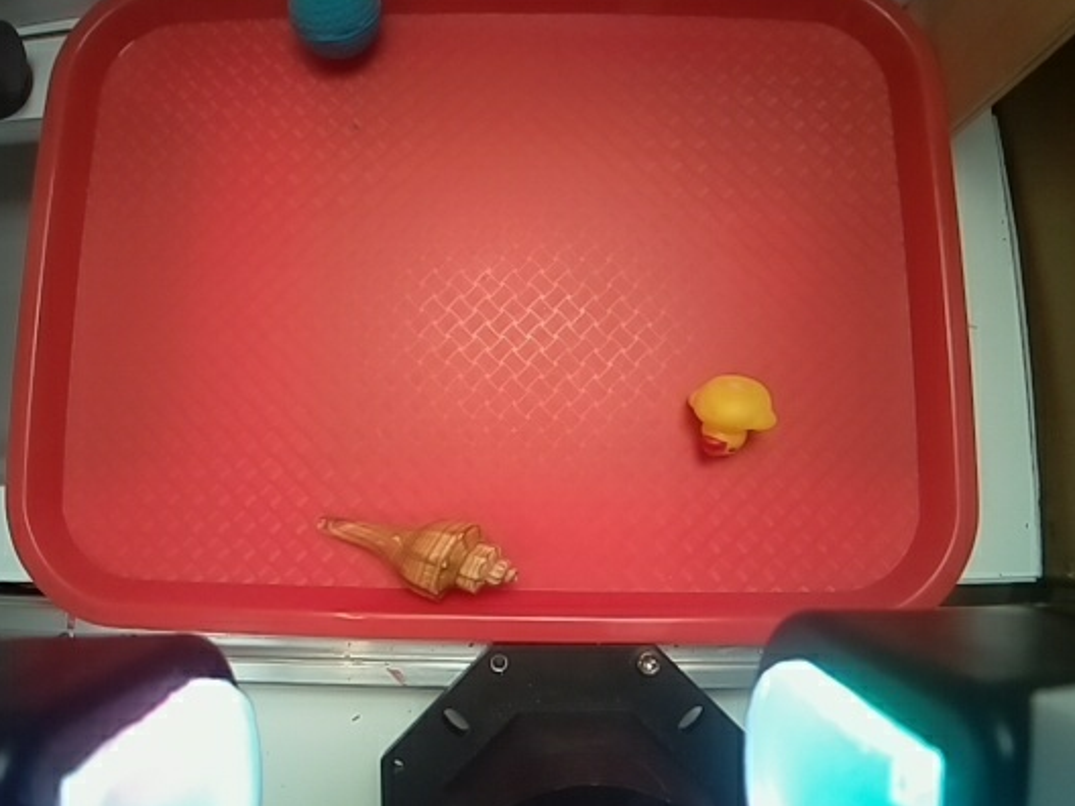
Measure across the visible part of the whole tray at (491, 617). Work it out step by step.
Actual size ≈ 40.9 cm
Edge pixels: (23, 296), (963, 307)
Size in the image = √((963 - 23)² + (307 - 296)²) = 940 px
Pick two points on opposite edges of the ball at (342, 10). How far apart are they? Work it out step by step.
Actual size ≈ 4.0 cm
Edge pixels: (290, 10), (381, 10)
Size in the image = 381 - 290 = 91 px
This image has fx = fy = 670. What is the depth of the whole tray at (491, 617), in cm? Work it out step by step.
Distance = focal length · actual size / size in the image = 670 · 40.9 / 940 = 29.2 cm
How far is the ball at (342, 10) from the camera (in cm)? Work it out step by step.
Distance = focal length · actual size / size in the image = 670 · 4.0 / 91 = 29.5 cm
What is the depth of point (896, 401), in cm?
28.1
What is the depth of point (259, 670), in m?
0.287
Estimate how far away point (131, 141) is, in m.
0.305
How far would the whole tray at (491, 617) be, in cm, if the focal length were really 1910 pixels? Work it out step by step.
Distance = focal length · actual size / size in the image = 1910 · 40.9 / 940 = 83.1 cm
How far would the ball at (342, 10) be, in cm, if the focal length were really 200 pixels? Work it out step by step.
Distance = focal length · actual size / size in the image = 200 · 4.0 / 91 = 8.8 cm
